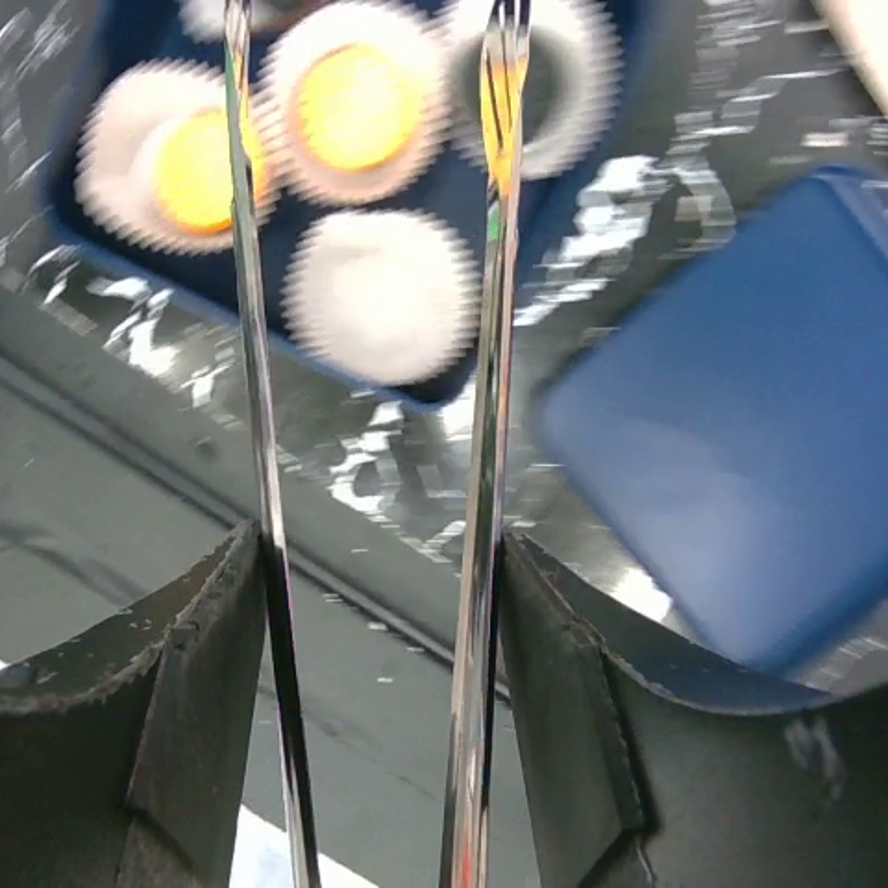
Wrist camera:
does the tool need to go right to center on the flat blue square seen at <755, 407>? yes
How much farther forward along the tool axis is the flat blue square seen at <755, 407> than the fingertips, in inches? 6.0 inches
